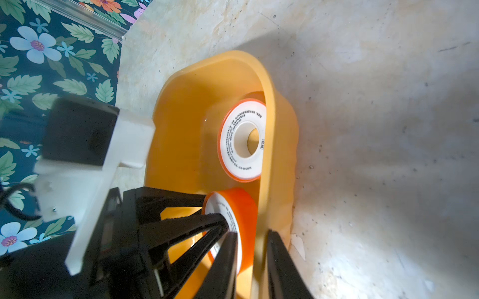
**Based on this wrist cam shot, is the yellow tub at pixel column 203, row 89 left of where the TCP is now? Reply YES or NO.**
YES

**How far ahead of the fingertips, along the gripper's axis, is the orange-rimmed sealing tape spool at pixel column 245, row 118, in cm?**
about 8.1 cm

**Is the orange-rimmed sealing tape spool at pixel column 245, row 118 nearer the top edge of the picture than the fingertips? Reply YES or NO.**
YES

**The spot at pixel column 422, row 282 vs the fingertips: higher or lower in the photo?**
lower

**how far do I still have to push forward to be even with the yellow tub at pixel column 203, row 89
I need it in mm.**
about 112 mm

